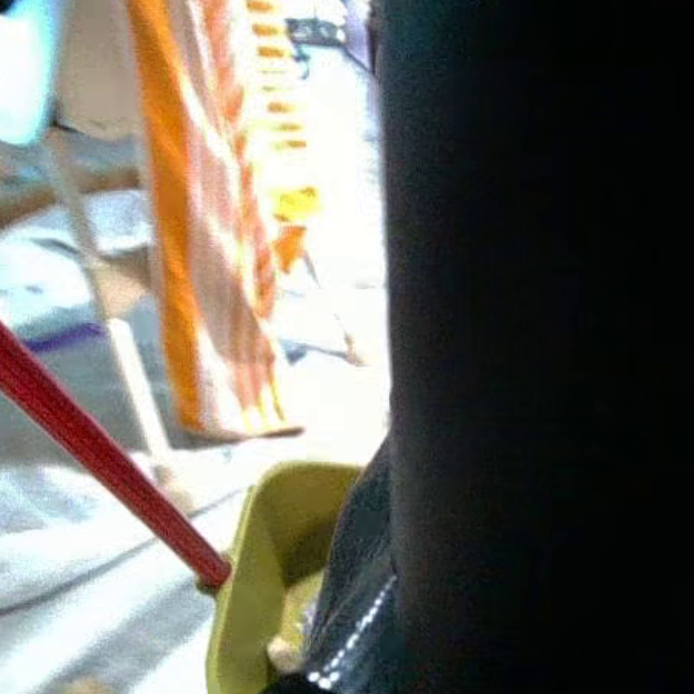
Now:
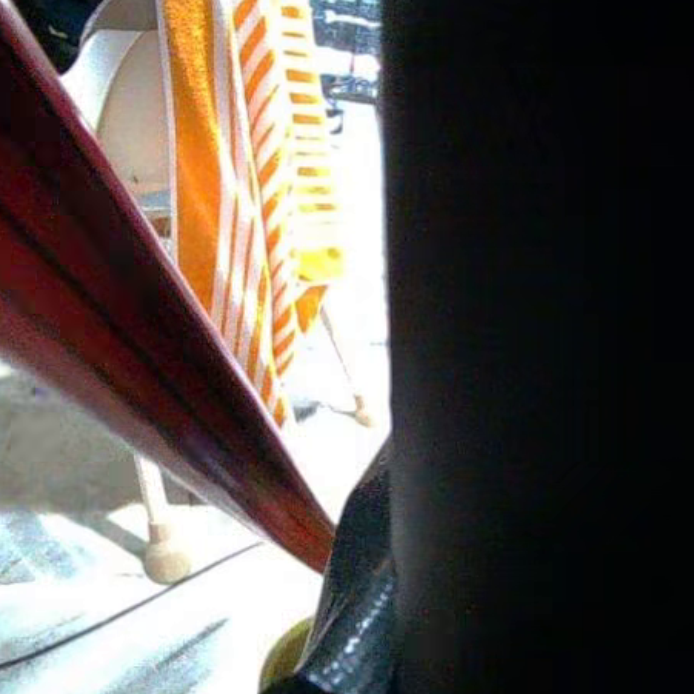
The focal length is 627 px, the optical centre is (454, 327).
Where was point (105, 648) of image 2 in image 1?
[121, 583]
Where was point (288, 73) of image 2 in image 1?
[248, 2]
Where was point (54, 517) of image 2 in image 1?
[56, 468]
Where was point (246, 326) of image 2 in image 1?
[227, 269]
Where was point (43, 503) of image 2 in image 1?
[45, 456]
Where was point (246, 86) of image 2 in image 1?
[206, 19]
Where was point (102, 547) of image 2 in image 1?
[106, 492]
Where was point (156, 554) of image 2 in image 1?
[161, 495]
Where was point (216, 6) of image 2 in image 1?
out of view
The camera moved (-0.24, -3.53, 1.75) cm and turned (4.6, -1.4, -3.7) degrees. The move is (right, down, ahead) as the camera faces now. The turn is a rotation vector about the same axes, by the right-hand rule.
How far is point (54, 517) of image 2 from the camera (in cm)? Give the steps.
Match in image 1: (56, 468)
Lens distortion: small
Corrected for the turn = (56, 468) rotated by (-4.6, 1.4, 3.7) degrees = (60, 493)
Shift in y = 493 - 517 = -24 px
Pixels from centre = 493 - 327 = 166 px
Depth = (focal length × move down - pixels from centre × move ahead) / shift = (627 × (-3.53) - 166 × 1.75) / (-24) = (-2213.31 - 290.5) / (-24) = -2503.81 / (-24) = 104.3 cm
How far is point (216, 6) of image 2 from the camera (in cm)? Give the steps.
Match in image 1: out of view, so can't triangulate
Depth by eye ≈ 82.7 cm
